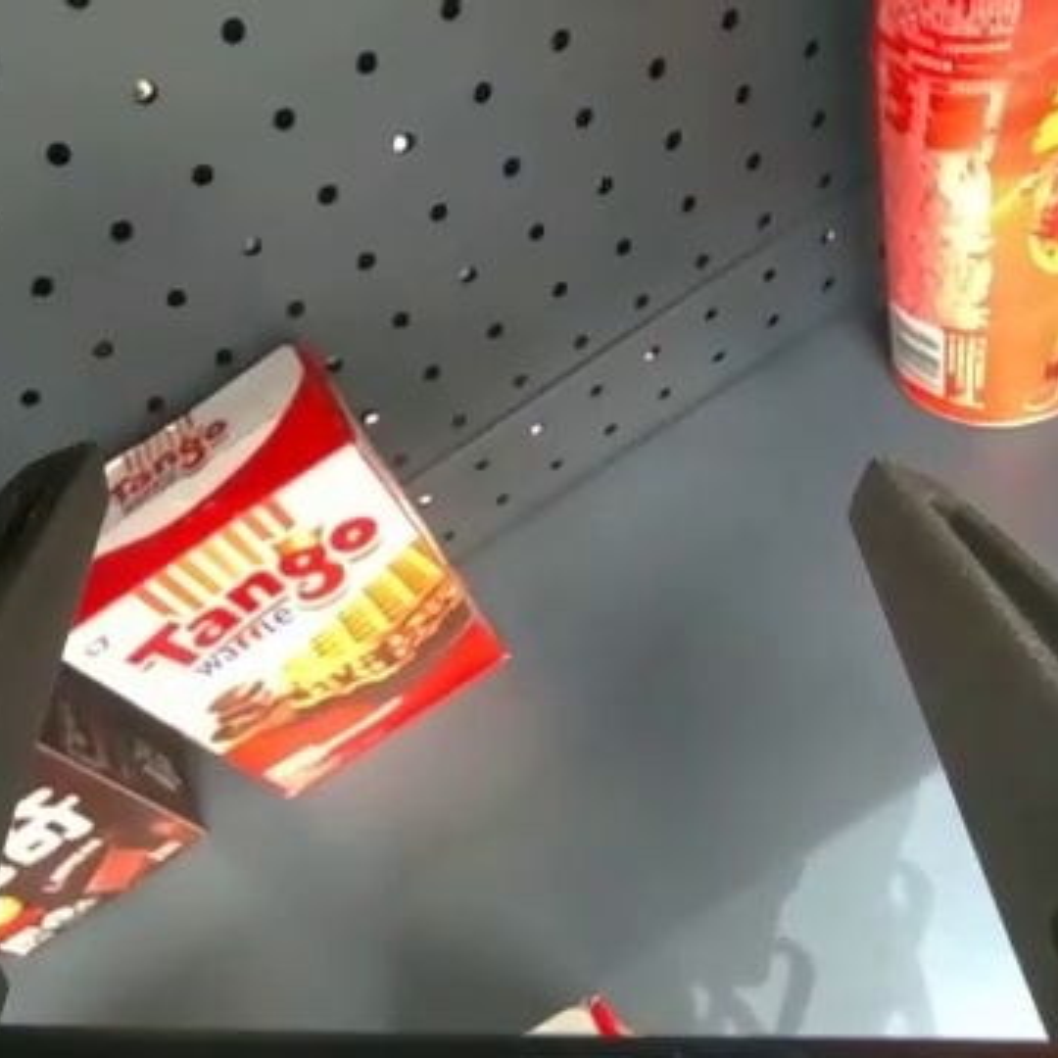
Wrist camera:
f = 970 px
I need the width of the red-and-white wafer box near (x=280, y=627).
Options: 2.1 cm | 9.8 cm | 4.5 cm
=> 9.8 cm
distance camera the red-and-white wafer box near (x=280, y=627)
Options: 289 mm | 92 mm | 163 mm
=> 289 mm
